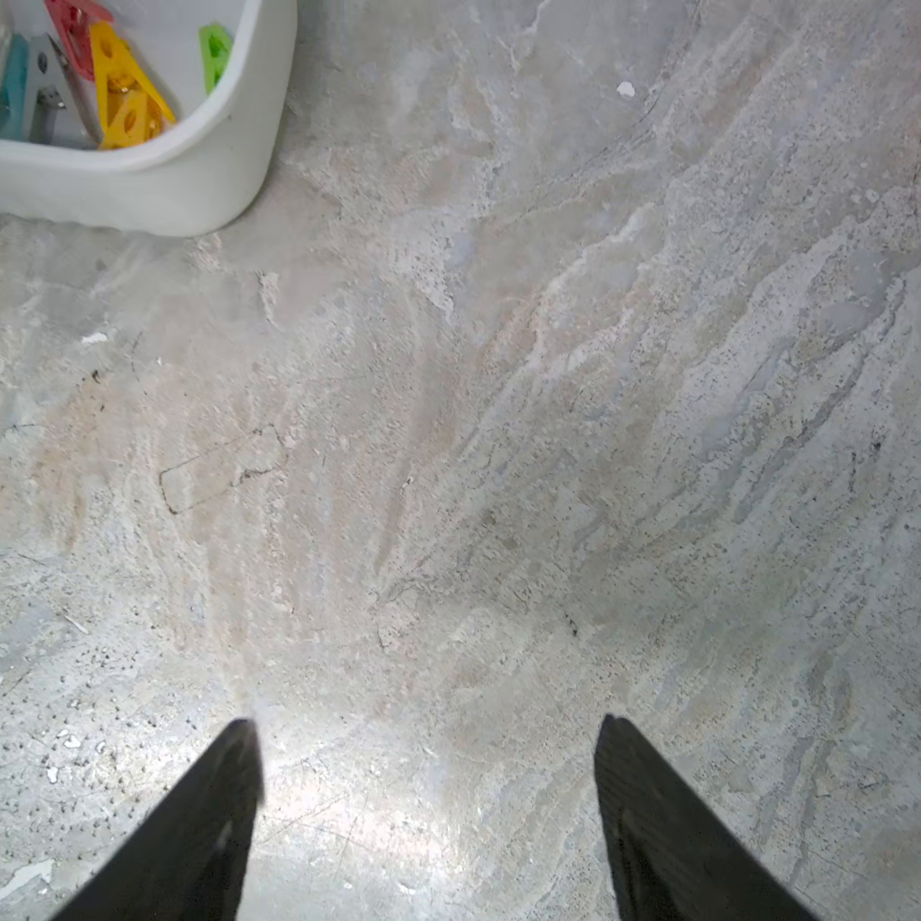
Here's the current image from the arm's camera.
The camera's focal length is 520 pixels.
Measured only along the gripper's pointing direction, how far away from the fingertips is the green clothespin located at (212, 33)? Roughly is fine. Reply in plain English.
244 millimeters forward.
Measured only along the gripper's pointing direction, how far away from the fingertips is the white storage box located at (197, 186)? Roughly is fine. Reply in plain English.
160 millimeters forward.
Measured only along the gripper's pointing direction, how far away from the fingertips is the yellow clothespin located at (136, 113)? Roughly is fine. Reply in plain English.
217 millimeters forward.
Measured only along the gripper's pointing direction, how far away from the fingertips is the grey clothespin located at (59, 120)? Roughly is fine. Reply in plain English.
224 millimeters forward.
does the gripper need to shift left to line up with the grey clothespin located at (59, 120)
Yep
Find how much the grey clothespin located at (59, 120) is above or below the end effector axis, per the wrist camera. Roughly is fine. Reply in plain English.
About 111 millimeters up.
Measure how far the white storage box located at (197, 186) sits above or below the gripper's centerline in the wrist view. Roughly is fine. Reply in plain English.
Move 85 millimeters up.
In end-effector terms, how much left/right and up/down until the tool tip points at the yellow clothespin located at (136, 113)? Roughly is fine. Reply in plain English.
You'd go 133 millimeters left and 113 millimeters up.
